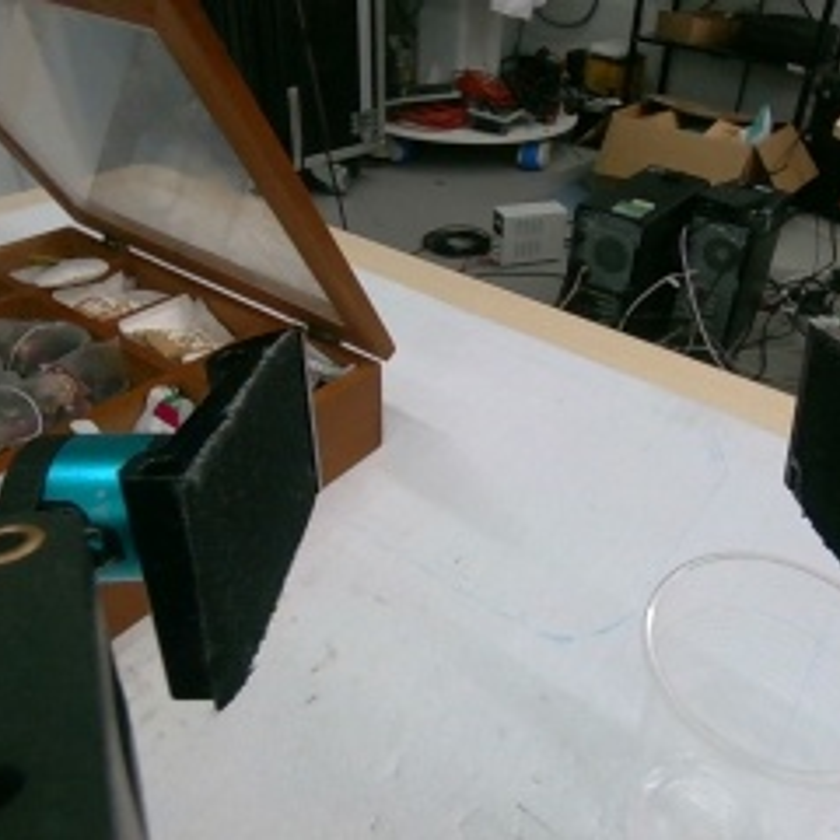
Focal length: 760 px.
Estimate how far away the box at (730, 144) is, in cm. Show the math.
Actual size ≈ 65.9 cm
Endpoints: (605, 135), (808, 151)
Apparent size = sqrt((808 - 605)^2 + (151 - 135)^2) = 204 px
Distance = focal length * actual size / apparent size = 760 * 65.9 / 204 = 245.5 cm
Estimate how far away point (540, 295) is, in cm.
207.5
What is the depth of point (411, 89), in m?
2.881
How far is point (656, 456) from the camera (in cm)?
40.9
